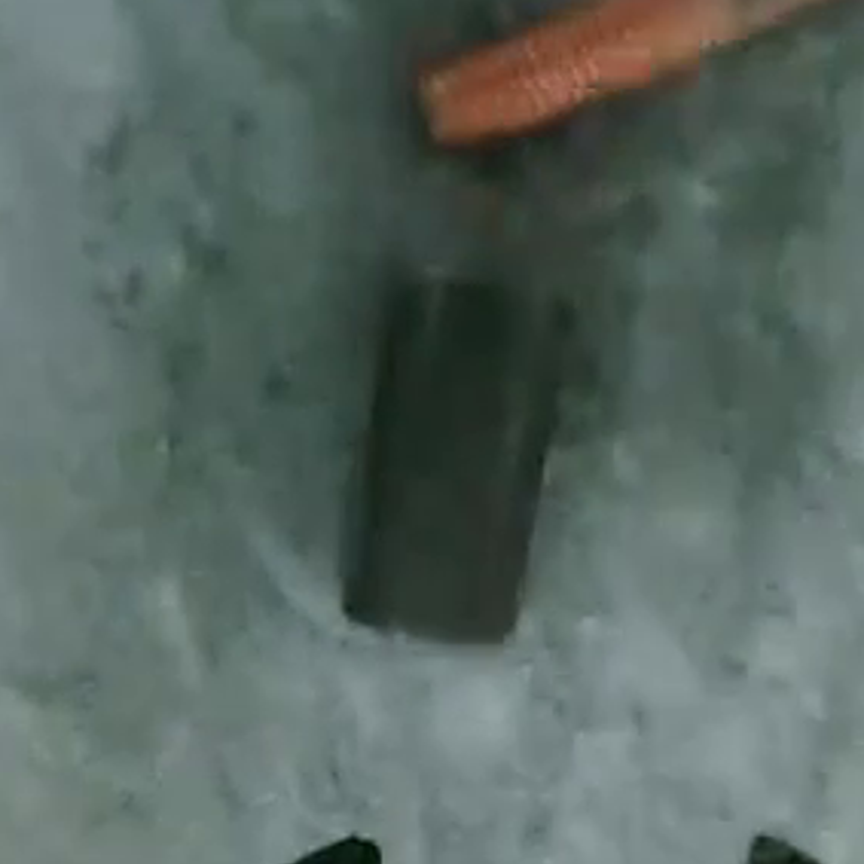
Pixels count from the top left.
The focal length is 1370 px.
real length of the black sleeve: 3.5 centimeters.
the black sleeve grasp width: 1.8 centimeters.
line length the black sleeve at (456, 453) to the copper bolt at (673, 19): 4.5 centimeters.
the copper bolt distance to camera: 12.8 centimeters.
